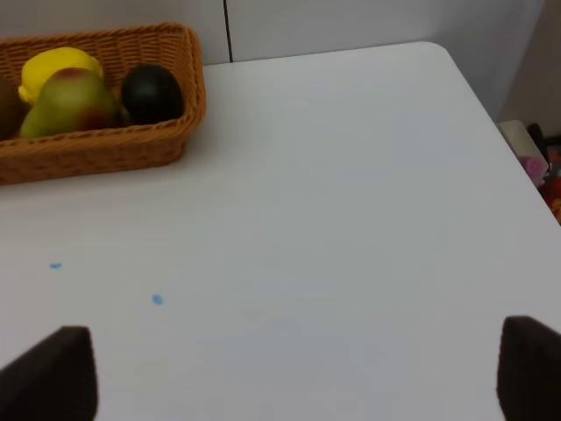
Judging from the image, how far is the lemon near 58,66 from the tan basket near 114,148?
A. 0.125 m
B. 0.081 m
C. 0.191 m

A. 0.125 m

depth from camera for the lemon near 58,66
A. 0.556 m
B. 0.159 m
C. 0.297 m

A. 0.556 m

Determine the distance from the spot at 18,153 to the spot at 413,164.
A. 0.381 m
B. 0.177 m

A. 0.381 m

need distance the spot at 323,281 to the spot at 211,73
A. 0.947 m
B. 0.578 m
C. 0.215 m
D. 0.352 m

D. 0.352 m

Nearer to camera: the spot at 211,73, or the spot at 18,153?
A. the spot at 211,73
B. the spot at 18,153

B. the spot at 18,153

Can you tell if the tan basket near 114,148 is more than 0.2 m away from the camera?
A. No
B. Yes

B. Yes

